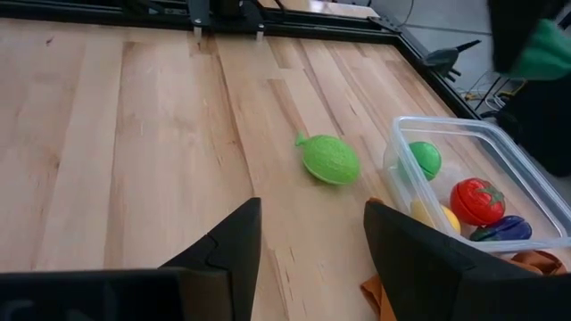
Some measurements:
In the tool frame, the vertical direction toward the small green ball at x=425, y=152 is down.
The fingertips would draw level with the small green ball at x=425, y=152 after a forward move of 230 millimeters.
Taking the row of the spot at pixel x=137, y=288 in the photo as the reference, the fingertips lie above it.
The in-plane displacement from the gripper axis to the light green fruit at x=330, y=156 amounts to 41 millimeters to the right and 49 millimeters down.
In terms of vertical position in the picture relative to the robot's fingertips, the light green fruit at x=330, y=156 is further up.
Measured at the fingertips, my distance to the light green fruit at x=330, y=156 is 215 millimeters.
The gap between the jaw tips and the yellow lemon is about 236 millimeters.
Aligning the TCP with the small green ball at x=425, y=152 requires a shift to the right.
